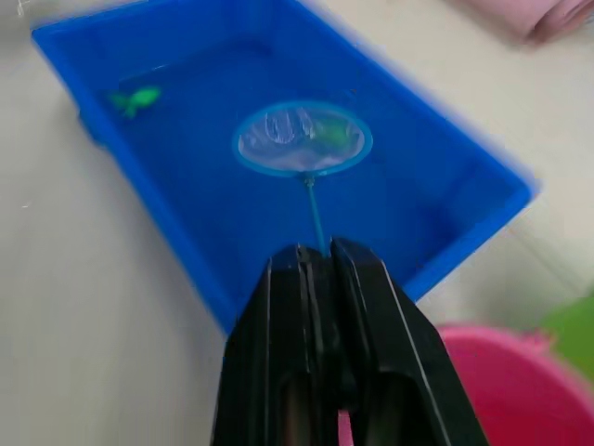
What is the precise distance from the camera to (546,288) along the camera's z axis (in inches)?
9.94

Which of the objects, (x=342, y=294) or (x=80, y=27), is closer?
(x=342, y=294)

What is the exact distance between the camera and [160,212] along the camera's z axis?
18.9 cm

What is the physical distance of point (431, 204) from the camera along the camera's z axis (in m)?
0.260

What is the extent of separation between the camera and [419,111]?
0.238 metres

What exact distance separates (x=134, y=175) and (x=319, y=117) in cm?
11.0

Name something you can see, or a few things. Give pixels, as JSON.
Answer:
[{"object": "net", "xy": [302, 137]}]

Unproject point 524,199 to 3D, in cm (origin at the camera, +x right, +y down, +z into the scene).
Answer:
(12.9, -1.2, 20.4)

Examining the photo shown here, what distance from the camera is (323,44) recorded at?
28.2cm

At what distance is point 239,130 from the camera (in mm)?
209

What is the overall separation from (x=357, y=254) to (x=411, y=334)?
0.021m

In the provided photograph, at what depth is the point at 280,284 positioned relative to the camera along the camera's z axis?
6.7 cm

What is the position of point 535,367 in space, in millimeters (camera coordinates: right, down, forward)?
(88, 54, 132)

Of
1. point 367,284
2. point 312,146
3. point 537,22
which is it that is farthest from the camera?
point 537,22

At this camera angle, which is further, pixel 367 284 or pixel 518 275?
pixel 518 275

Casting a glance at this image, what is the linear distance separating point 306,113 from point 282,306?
17.3cm

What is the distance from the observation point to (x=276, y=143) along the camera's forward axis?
0.207 meters

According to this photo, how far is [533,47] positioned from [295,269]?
1.579ft
